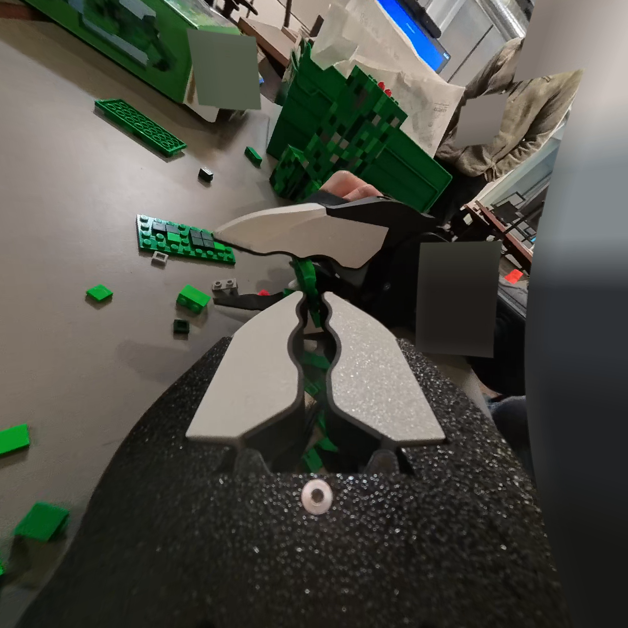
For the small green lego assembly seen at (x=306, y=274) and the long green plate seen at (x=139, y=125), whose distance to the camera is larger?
The long green plate.
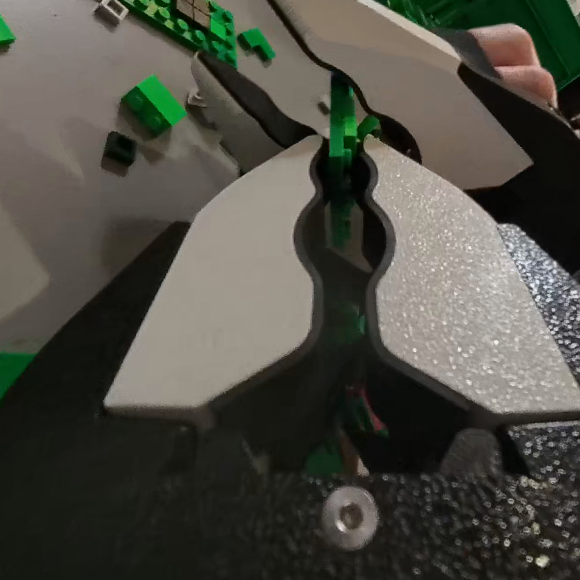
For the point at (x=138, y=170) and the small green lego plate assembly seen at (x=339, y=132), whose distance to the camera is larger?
The point at (x=138, y=170).
